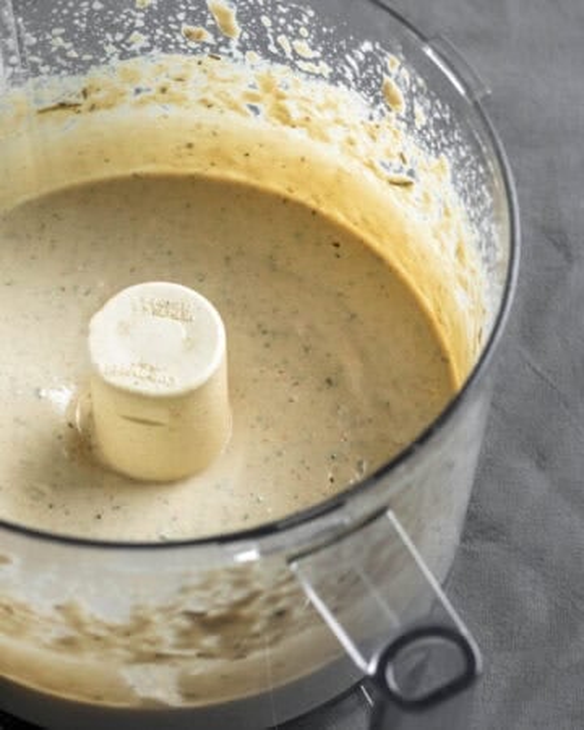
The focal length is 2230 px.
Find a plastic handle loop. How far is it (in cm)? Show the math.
Location: (390, 614)
Opposite edges: (334, 539), (453, 696)
Apparent size = sqrt((453 - 334)^2 + (696 - 539)^2) = 197 px
Actual size: about 5.7 cm
Distance from the camera = focal length * actual size / apparent size = 2230 * 5.7 / 197 = 64.5 cm
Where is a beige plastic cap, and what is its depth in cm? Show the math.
Location: (159, 382)
Opposite edges: (154, 283), (164, 480)
Apparent size = sqrt((164 - 154)^2 + (480 - 283)^2) = 197 px
Actual size: about 6.8 cm
Distance from the camera = focal length * actual size / apparent size = 2230 * 6.8 / 197 = 77.0 cm
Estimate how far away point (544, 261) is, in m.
0.913
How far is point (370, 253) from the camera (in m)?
0.880
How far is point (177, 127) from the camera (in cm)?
90.7
